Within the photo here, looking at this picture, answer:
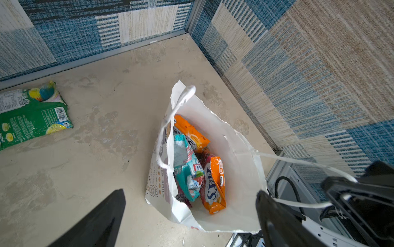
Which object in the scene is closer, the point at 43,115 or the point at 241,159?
the point at 241,159

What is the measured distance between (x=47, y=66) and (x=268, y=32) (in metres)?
0.731

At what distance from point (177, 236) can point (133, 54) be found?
0.589 meters

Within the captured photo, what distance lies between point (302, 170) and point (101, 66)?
0.932 meters

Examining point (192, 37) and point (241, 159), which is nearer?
point (241, 159)

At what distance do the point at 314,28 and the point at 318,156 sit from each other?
17.52 inches

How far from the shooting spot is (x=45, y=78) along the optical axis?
0.400m

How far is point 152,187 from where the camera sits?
1.030ft

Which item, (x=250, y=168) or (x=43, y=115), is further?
(x=43, y=115)

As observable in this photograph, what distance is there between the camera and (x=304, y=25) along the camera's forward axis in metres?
0.408

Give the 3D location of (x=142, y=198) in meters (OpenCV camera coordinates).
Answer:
(-0.133, 0.208, 0.390)

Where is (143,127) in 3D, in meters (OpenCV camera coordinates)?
(-0.151, 0.025, 0.455)

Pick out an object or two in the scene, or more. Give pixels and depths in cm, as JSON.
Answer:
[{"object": "green packet", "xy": [32, 115], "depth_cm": 33.4}]

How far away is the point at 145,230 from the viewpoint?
0.368 m

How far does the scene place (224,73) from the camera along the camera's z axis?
70.5cm

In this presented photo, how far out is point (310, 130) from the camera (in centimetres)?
53.0

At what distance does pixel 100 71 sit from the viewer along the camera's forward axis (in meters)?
0.463

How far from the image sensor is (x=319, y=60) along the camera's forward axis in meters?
0.418
